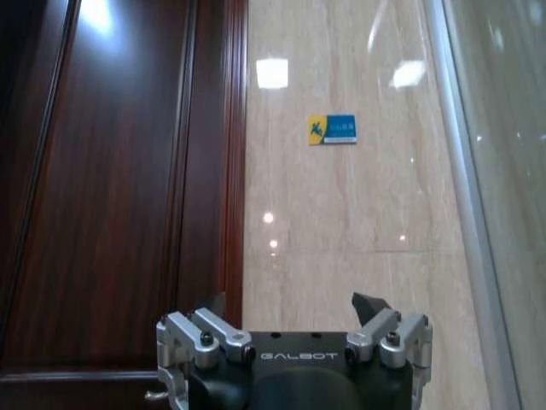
Guess how far pixel (162, 47) is from the lens. Measure in m. Use a full sentence.
The depth at pixel (162, 47) is 0.868 m.

Which object lies further away from the lens, pixel (367, 63) or pixel (528, 208)? Use a full sentence.
Depth comparison of pixel (367, 63) and pixel (528, 208): the farther is pixel (367, 63).

From the camera, how far is pixel (53, 49), in m? Use a full sentence.
The depth of pixel (53, 49) is 0.871 m.

How far is pixel (162, 47) away from pixel (171, 231), in m? Use a full sentence.
The segment joining pixel (162, 47) and pixel (171, 231) has a length of 0.453 m.

Let me know whether pixel (171, 231) is farther from the camera than 2 m. Answer yes or no.
No

the depth at pixel (328, 73), in m? Use a full sentence.
Pixel (328, 73) appears at a camera distance of 0.723 m.

1 m: is pixel (15, 295) farther than that from the camera? Answer yes or no.
No

